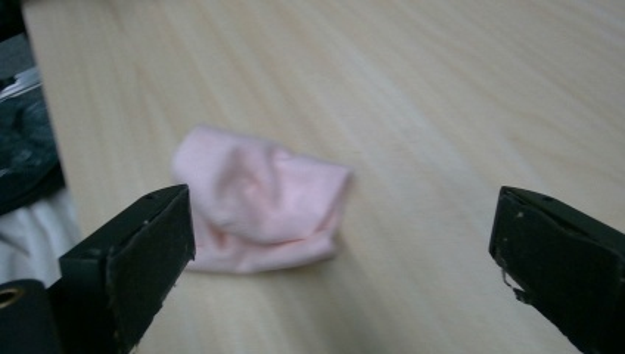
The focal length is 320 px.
Query: Using depth, how far is the spot at 192,154 from the pink cloth at 263,199?
Result: 41 mm
Query: Estimate the distance between the camera and the pink cloth at 263,199.
Result: 161 mm
Query: Determine whether the spot at 165,42 or the spot at 512,182 is closer to the camera.
Result: the spot at 512,182
Query: Along the viewing direction, how far away is the spot at 192,154?
Result: 141 mm
Query: Looking at this photo, what's the depth of the spot at 232,338?
Result: 153 mm
Query: The spot at 613,207 is how far from the camera?
Result: 163 mm
